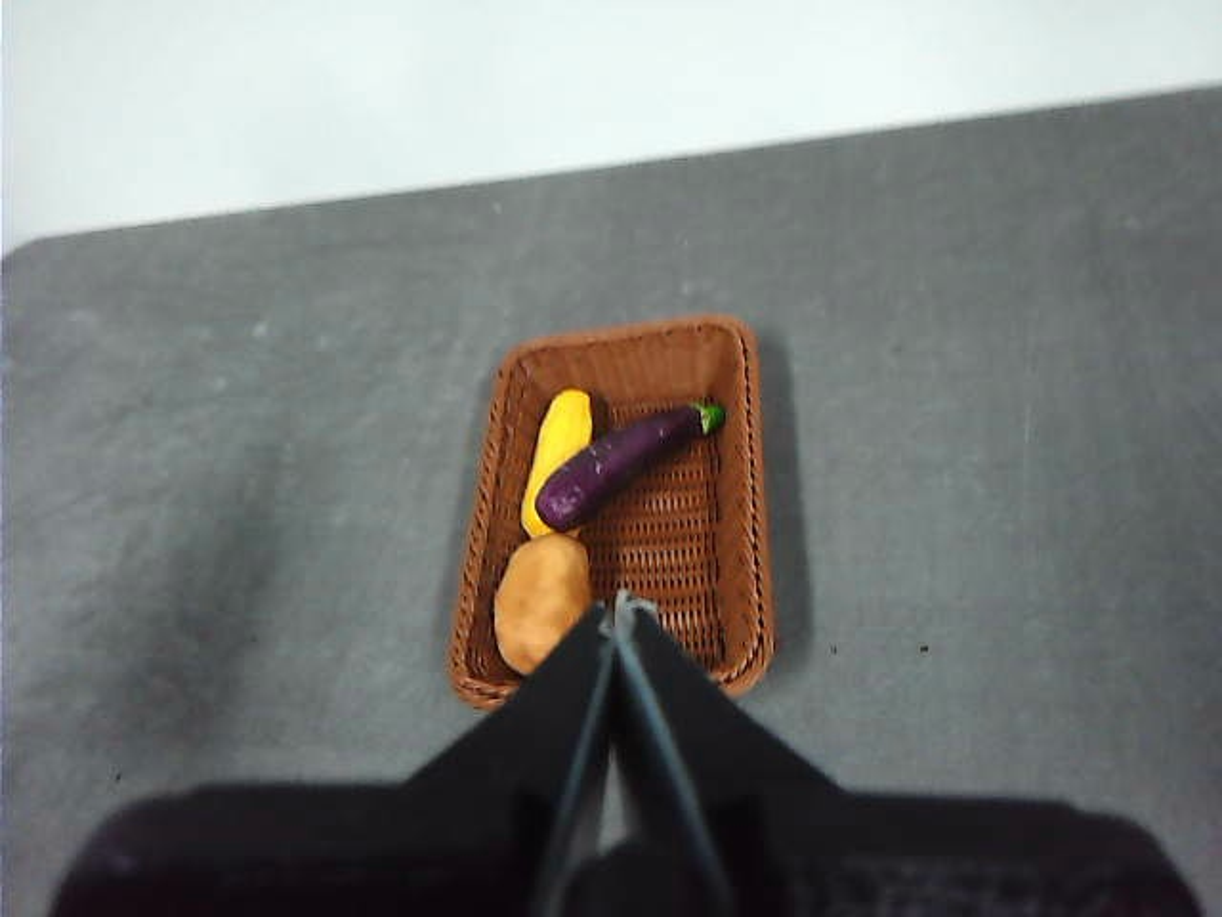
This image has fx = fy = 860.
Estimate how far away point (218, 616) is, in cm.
63.8
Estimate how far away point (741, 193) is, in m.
0.79
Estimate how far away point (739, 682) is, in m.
0.47
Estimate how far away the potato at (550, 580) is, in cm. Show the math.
Physical span ≈ 7.8 cm
Edge pixels: (496, 642), (582, 545)
Apparent span = √((582 − 496)² + (642 − 545)²) = 130 px
Distance = focal length × physical span ÷ apparent span = 860 × 7.8 ÷ 130 = 51.6 cm
